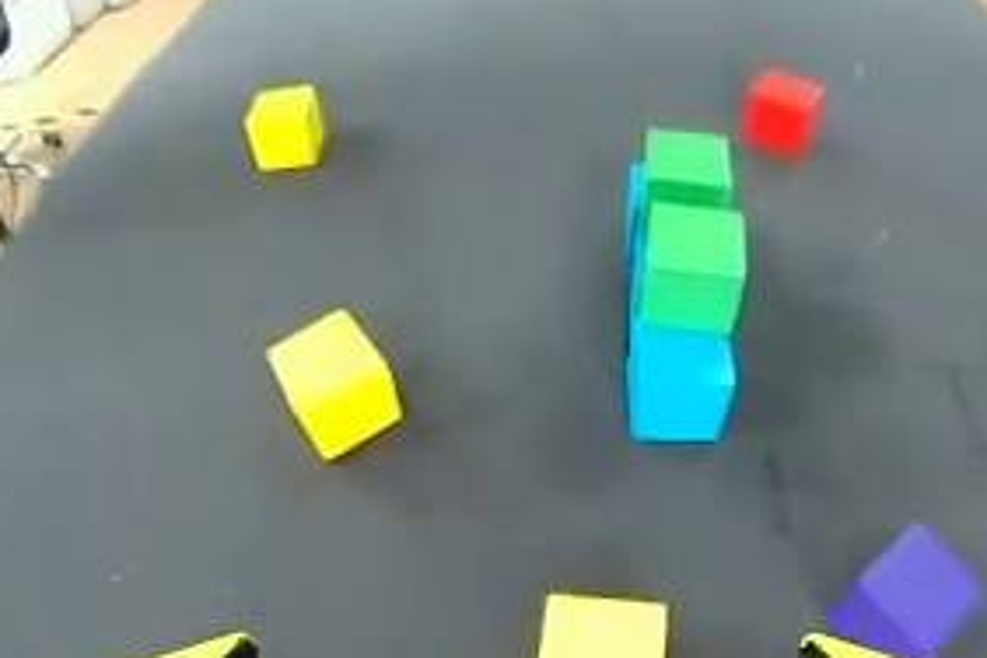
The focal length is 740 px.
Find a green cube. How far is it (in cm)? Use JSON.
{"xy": [691, 281], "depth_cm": 21.4}
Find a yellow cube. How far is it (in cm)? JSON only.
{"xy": [334, 376], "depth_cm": 22.2}
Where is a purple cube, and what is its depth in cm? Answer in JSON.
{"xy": [918, 596], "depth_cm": 17.6}
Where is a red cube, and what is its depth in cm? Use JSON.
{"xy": [785, 99], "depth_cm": 33.2}
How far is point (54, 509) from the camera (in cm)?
22.4
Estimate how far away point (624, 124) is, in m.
0.36
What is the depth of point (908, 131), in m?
0.37
